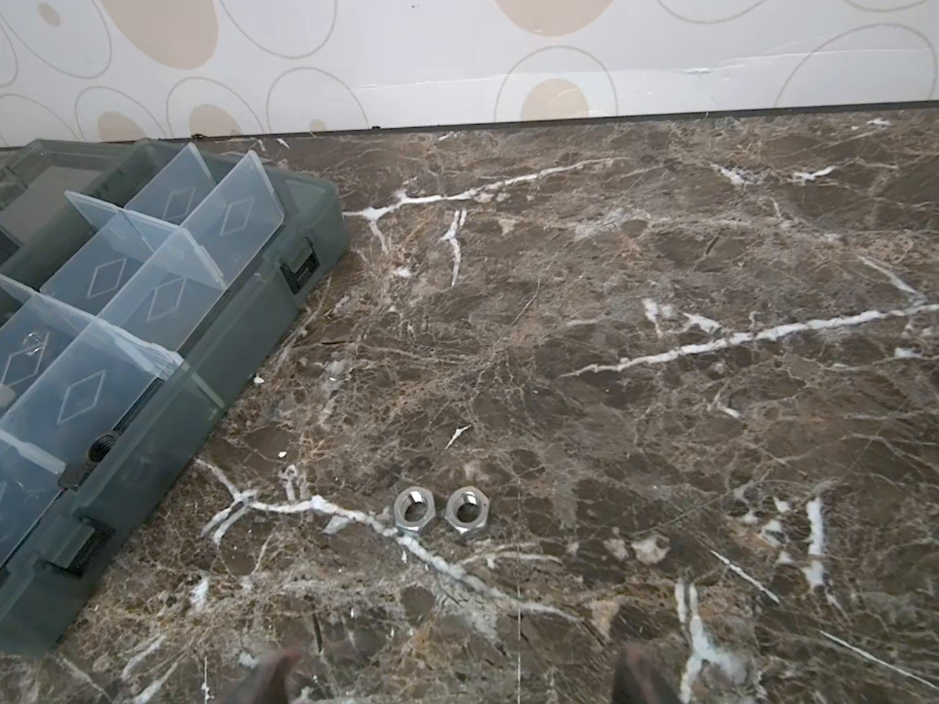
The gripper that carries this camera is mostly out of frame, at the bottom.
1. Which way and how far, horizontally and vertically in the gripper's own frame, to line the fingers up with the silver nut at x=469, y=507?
9 mm to the right, then 85 mm down
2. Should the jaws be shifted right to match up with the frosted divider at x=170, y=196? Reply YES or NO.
NO
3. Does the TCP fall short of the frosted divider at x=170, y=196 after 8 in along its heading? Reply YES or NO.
YES
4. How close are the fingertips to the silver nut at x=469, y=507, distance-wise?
174 mm
